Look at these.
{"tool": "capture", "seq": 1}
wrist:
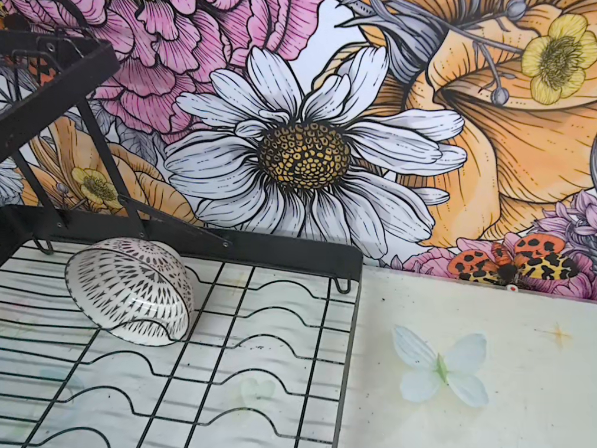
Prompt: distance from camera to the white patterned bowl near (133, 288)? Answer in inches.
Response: About 17.5in.

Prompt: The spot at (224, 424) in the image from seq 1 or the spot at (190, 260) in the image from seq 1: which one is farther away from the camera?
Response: The spot at (190, 260) in the image from seq 1.

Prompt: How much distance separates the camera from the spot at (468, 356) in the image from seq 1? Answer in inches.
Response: About 15.2in.

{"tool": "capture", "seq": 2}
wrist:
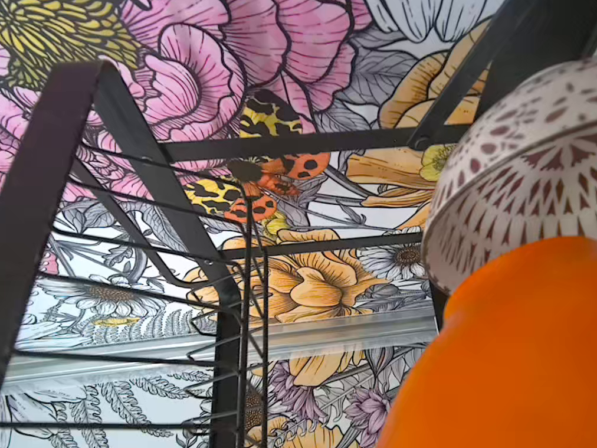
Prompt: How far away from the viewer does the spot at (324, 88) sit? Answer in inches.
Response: About 11.0in.

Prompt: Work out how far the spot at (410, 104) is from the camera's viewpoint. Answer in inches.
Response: About 11.3in.

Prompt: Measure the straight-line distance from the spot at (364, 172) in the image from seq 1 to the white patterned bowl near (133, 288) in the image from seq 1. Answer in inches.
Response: About 10.5in.

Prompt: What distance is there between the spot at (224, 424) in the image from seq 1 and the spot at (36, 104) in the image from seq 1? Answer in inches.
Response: About 10.0in.

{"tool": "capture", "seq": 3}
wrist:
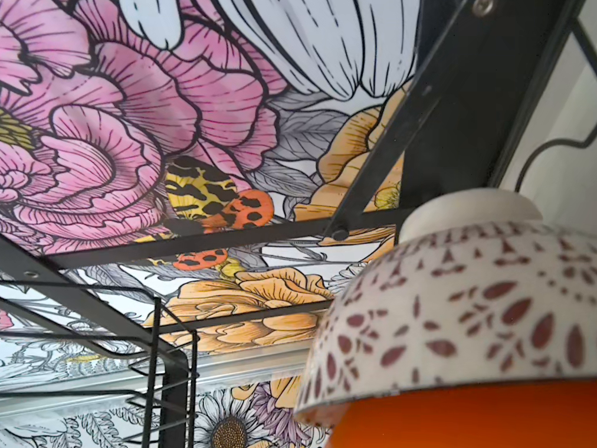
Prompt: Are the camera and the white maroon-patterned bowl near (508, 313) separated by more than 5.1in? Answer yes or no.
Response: No.

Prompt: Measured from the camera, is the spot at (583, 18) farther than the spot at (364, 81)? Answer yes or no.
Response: No.

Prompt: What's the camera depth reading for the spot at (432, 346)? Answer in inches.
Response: About 2.7in.

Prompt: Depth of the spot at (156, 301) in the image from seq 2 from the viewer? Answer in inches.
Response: About 21.5in.

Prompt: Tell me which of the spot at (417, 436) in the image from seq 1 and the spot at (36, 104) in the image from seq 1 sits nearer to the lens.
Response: The spot at (36, 104) in the image from seq 1.

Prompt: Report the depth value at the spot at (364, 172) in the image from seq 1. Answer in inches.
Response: About 16.9in.

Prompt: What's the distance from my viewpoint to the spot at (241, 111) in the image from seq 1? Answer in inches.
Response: About 17.1in.

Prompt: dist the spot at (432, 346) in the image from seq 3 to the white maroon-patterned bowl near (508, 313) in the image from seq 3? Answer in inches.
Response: About 0.6in.

